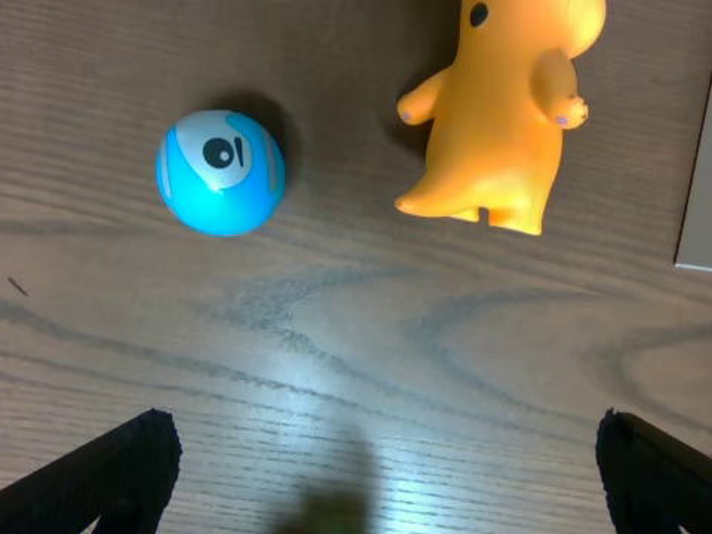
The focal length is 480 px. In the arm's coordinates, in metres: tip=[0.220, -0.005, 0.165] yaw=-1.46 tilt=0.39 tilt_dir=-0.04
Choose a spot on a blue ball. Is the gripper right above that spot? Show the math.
Blue ball: pixel (220, 162)
Spot straight below the gripper: (361, 304)
Error right in the image ≈ -0.063 m
Error up in the image ≈ 0.069 m
Image right, in the arm's axes = (cos(yaw), sin(yaw)) = (cos(-1.46), sin(-1.46)) = (0.111, -0.994)
Image up, in the arm's axes = (-sin(yaw), cos(yaw)) = (0.994, 0.111)
Move = error right · image right + error up · image up = -0.063 · (0.111, -0.994) + 0.069 · (0.994, 0.111) = (0.062, 0.070) m
Target = tip + move = (0.220, -0.005) + (0.062, 0.070) = (0.282, 0.065) m
Length of the move = √(0.062² + 0.070²) = 0.094 m
Lined up (within 0.02 m)? 0.094 ≥ 0.02, so no
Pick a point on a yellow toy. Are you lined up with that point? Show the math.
Yellow toy: pixel (503, 103)
Spot straight below the gripper: (361, 304)
Error right in the image ≈ 0.058 m
Error up in the image ≈ 0.096 m
Image right, in the arm's axes = (cos(yaw), sin(yaw)) = (cos(-1.46), sin(-1.46)) = (0.111, -0.994)
Image up, in the arm's axes = (-sin(yaw), cos(yaw)) = (0.994, 0.111)
Move = error right · image right + error up · image up = 0.058 · (0.111, -0.994) + 0.096 · (0.994, 0.111) = (0.102, -0.047) m
Target = tip + move = (0.220, -0.005) + (0.102, -0.047) = (0.322, -0.052) m
Length of the move = √(0.102² + (-0.047)²) = 0.112 m
Lined up (within 0.02 m)? 0.112 ≥ 0.02, so no
